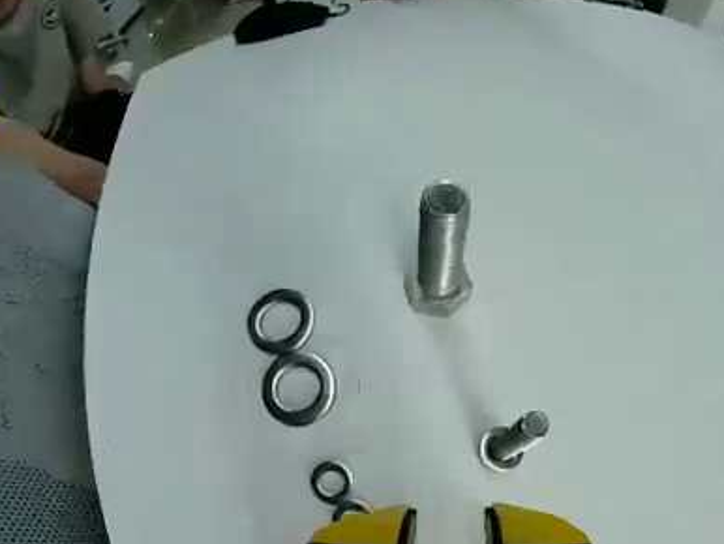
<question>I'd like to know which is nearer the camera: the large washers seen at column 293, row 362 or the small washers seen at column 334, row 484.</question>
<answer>Closer: the small washers</answer>
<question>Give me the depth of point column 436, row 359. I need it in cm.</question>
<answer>17.9 centimeters or so.</answer>
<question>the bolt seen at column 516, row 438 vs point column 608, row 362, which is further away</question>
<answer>Point column 608, row 362 is the more distant one.</answer>
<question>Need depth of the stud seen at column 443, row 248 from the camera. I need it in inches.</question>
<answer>Looks like 6.2 inches.</answer>
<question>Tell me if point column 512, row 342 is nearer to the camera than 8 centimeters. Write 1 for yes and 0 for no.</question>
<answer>0</answer>
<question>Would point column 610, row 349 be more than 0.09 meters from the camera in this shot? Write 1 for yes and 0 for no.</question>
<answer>1</answer>
